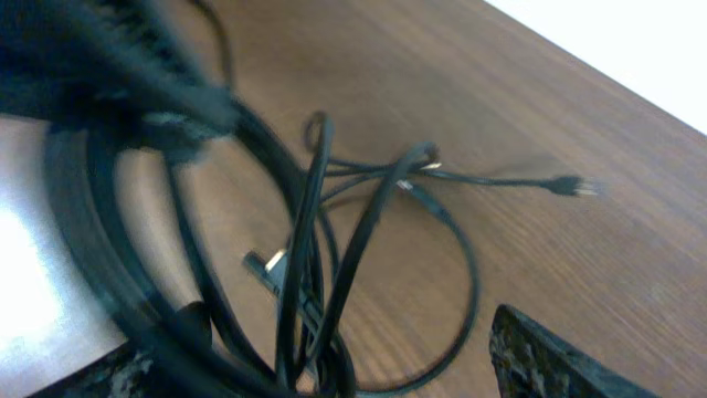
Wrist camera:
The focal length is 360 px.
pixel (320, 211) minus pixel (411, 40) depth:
-0.118 m
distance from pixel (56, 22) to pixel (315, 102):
0.326 m
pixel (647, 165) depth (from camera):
0.350 m
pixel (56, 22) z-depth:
0.069 m
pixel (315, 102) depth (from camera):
0.386 m
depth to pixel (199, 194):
0.328 m
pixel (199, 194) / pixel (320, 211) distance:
0.113 m
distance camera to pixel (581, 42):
0.416 m
